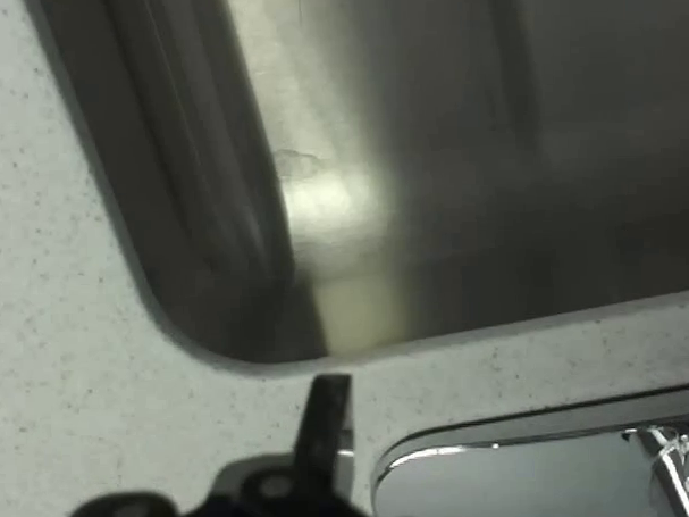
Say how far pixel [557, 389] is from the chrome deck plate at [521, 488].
4.2 centimeters
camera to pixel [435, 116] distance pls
42.5 centimeters
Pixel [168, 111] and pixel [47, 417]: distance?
14.8 centimeters
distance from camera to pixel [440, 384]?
31.0 centimeters
